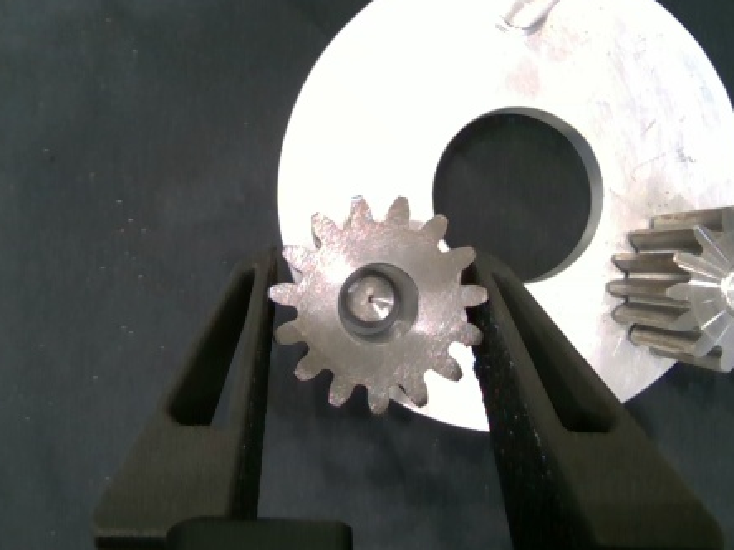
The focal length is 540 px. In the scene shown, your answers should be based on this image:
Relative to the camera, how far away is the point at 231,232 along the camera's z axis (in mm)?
158

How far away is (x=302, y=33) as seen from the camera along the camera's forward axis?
160 mm

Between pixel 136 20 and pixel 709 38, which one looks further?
pixel 709 38

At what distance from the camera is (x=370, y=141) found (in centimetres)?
15.6

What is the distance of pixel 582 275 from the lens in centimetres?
16.7

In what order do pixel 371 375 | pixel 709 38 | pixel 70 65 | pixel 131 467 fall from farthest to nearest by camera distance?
pixel 709 38 → pixel 70 65 → pixel 371 375 → pixel 131 467

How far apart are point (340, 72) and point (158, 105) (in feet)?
0.179

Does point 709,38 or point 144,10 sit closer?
point 144,10

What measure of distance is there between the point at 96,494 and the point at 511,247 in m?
0.147

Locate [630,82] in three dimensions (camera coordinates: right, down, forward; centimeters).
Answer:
(7.8, -5.8, 16.7)

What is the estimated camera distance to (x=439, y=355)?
10.6 cm

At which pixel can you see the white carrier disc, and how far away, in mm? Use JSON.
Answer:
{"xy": [655, 120], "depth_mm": 169}

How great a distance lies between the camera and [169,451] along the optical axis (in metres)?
0.071

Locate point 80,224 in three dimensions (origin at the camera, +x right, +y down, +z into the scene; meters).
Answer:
(-0.085, -0.015, 0.152)

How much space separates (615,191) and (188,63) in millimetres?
133

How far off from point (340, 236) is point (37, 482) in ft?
0.413

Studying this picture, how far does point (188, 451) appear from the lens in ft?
0.232

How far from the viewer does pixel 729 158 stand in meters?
0.172
